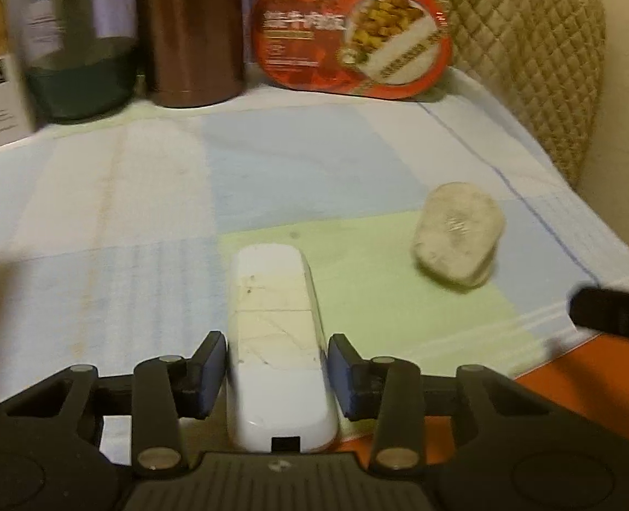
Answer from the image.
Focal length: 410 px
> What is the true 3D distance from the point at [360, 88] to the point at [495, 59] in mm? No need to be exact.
About 240 mm, straight-line.
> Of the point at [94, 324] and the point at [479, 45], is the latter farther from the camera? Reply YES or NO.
YES.
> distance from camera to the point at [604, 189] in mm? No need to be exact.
The camera is 670 mm from the point at [604, 189].
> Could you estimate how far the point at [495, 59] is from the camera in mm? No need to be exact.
473 mm from the camera.
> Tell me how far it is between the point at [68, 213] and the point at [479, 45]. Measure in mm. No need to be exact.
roughly 516 mm
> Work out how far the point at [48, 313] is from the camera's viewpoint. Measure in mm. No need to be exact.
It's about 180 mm away.
